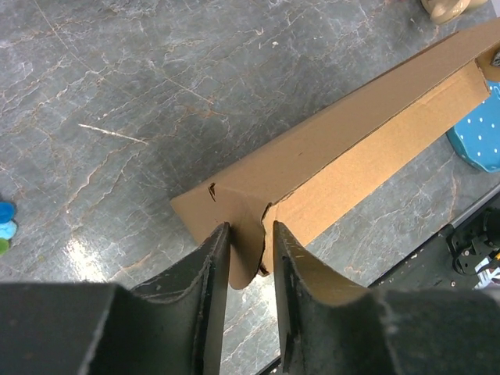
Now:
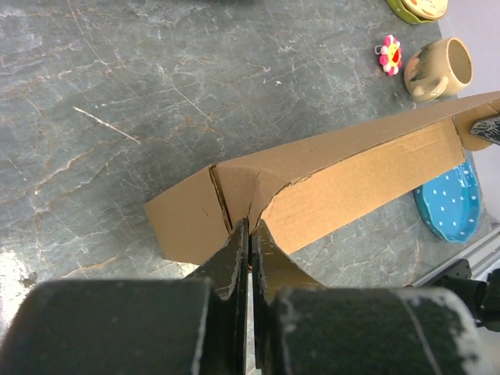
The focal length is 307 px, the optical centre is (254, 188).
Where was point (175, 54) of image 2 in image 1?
[161, 43]
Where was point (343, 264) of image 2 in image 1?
[373, 217]
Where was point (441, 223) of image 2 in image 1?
[479, 154]
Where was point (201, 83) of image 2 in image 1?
[194, 66]
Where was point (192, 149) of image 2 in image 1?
[199, 137]
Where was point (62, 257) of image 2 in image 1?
[104, 263]
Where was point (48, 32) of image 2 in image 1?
[35, 56]
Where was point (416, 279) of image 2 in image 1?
[455, 216]
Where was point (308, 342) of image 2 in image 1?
on the gripper
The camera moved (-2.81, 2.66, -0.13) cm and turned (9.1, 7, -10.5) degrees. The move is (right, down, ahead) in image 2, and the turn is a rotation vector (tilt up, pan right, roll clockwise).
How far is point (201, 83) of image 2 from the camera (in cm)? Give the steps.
Same point in image 1: (194, 66)
Lens distortion: small
Without the rotation = (194, 66) rotated by (-9.1, -7, 10.5) degrees = (177, 105)
Disparity in x = 177 − 201 = -24 px
Pixels from centre = 177 − 254 = -77 px
Depth = (focal length × move right − pixels from centre × move ahead) / disparity = (307 × (-2.81) − (-77) × (-0.13)) / (-24) = (-862.67 − 10.01) / (-24) = -872.68 / (-24) = 36.4 cm
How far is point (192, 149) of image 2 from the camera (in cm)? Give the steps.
Same point in image 1: (199, 137)
Lens distortion: small
Without the rotation = (199, 137) rotated by (-9.1, -7, 10.5) degrees = (167, 173)
Disparity in x = 167 − 192 = -25 px
Pixels from centre = 167 − 254 = -87 px
Depth = (focal length × move right − pixels from centre × move ahead) / disparity = (307 × (-2.81) − (-87) × (-0.13)) / (-25) = (-862.67 − 11.31) / (-25) = -873.98 / (-25) = 35.0 cm
